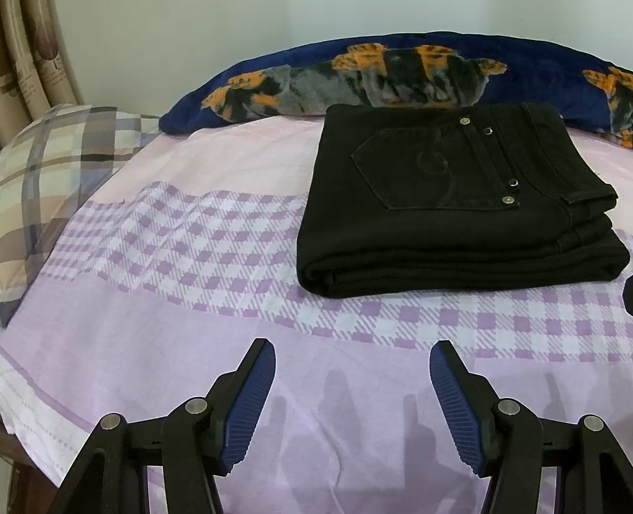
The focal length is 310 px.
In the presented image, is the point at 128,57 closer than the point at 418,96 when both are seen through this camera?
No

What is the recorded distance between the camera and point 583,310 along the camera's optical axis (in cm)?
15.8

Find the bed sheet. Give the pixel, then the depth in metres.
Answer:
(156, 244), 0.278 metres

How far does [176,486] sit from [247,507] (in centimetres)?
11.0

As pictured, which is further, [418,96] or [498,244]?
[418,96]

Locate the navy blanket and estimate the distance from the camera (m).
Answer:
(542, 72), 0.281 m

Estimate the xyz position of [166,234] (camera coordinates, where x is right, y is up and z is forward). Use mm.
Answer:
(-151, 22, 285)

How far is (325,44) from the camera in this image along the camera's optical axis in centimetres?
37.4

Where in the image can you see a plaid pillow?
(41, 184)

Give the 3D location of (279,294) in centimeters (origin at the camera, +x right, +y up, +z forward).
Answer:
(-2.6, -2.6, 21.5)

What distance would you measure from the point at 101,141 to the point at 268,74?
33.2cm

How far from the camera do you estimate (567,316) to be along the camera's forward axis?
0.521 ft

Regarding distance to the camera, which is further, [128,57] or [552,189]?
[128,57]

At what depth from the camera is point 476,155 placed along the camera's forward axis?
0.237 m

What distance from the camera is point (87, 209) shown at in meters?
0.372

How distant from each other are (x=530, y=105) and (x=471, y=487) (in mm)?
322

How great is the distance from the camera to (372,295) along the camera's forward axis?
0.201 metres

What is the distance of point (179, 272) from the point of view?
0.248 metres

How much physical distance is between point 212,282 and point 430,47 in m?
0.394

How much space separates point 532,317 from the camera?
166 mm

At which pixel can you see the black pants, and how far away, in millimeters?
(456, 203), 215 millimeters
